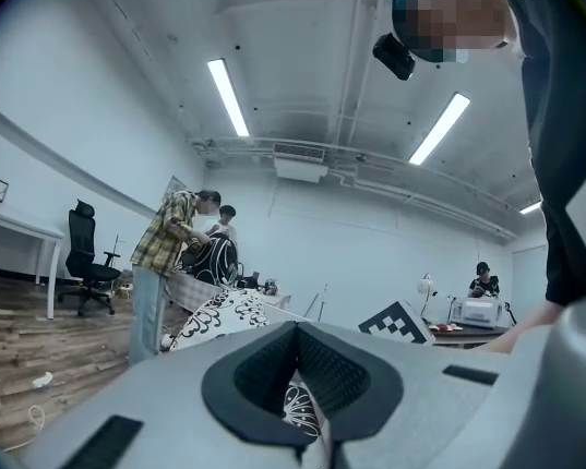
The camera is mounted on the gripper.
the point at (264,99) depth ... 223cm
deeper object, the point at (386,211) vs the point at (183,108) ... The point at (386,211)
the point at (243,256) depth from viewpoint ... 311cm
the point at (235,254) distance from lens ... 125cm
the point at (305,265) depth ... 299cm
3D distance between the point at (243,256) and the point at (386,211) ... 306cm
